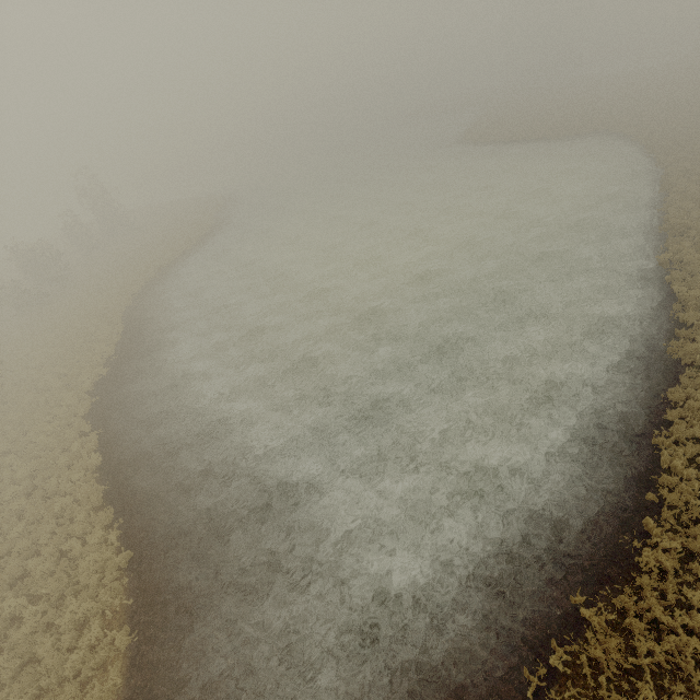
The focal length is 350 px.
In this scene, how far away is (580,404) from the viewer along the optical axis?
13195 mm

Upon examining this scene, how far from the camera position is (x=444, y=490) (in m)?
11.8

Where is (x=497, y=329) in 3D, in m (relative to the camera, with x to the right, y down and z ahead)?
(7.36, -1.01, 17.52)

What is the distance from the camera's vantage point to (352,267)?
26250 mm

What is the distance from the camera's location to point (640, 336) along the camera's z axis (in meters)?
15.0

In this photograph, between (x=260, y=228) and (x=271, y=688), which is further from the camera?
(x=260, y=228)

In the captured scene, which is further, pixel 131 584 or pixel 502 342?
pixel 502 342

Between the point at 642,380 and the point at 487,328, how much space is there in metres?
6.48

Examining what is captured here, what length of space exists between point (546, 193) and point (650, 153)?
1003 cm

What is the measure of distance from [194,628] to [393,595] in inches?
229

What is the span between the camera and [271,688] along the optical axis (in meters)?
8.80

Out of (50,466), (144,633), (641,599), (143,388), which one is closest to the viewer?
(641,599)

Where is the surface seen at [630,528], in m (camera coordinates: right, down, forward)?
(7.79, 4.97, 9.72)

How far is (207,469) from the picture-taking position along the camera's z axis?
47.1ft

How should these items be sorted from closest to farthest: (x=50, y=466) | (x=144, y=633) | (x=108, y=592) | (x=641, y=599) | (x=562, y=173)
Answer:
(x=641, y=599)
(x=144, y=633)
(x=108, y=592)
(x=50, y=466)
(x=562, y=173)

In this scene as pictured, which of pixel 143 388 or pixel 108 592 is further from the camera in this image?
pixel 143 388

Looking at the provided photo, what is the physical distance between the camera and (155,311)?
87.2 feet

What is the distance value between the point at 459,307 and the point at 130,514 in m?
18.0

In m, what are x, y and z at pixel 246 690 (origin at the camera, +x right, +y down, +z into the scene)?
(-2.62, 8.62, 8.86)
